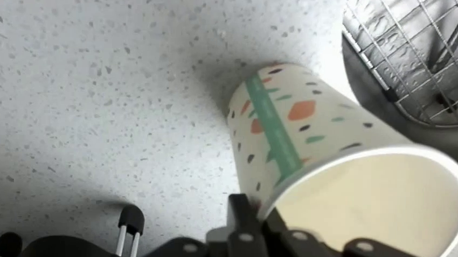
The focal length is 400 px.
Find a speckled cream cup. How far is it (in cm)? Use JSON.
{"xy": [356, 183], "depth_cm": 19.4}
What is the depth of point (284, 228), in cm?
13.6
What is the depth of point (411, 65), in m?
0.456
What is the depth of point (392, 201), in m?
0.179
